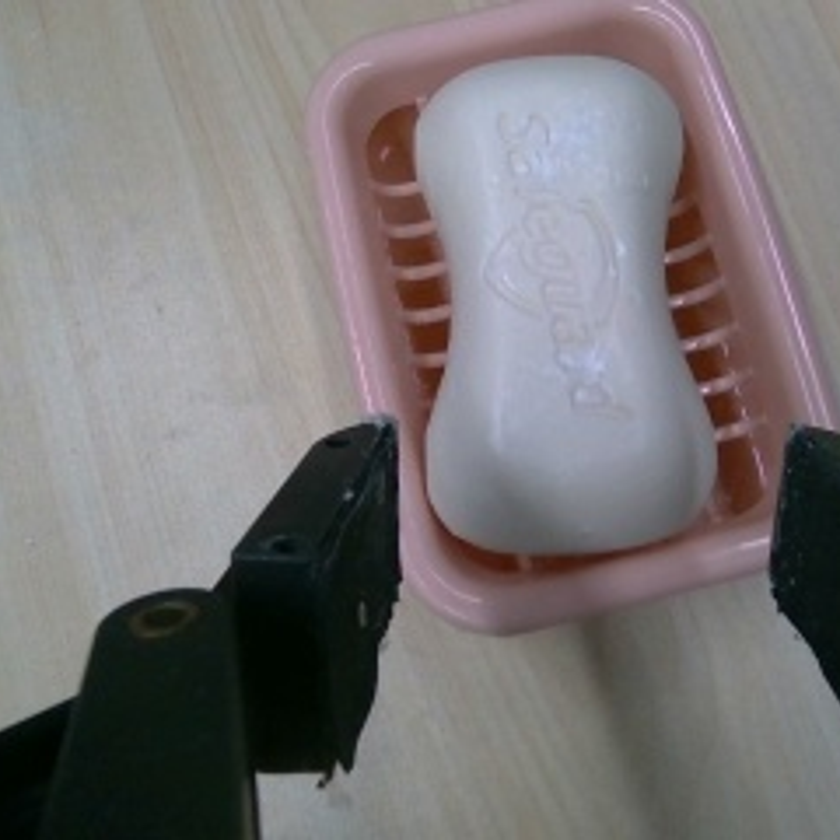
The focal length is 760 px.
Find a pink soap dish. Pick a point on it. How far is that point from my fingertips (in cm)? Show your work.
Where the fingertips would meet: pixel (573, 463), depth ≈ 11.2 cm
Pink soap dish: pixel (495, 593), depth ≈ 13.5 cm
Ahead = object depth - fingertip depth = 13.5 - 11.2 = 2.3 cm
Right of the fingertips ≈ -1.2 cm
Down from the fingertips ≈ 2.4 cm
Straight-line distance = sqrt(ahead^2 + right^2 + down^2) = sqrt(2.3^2 + (-1.2)^2 + 2.4^2) = 3.5 cm
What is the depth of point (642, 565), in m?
0.136
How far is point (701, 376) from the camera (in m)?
0.160
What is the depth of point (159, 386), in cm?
17.7
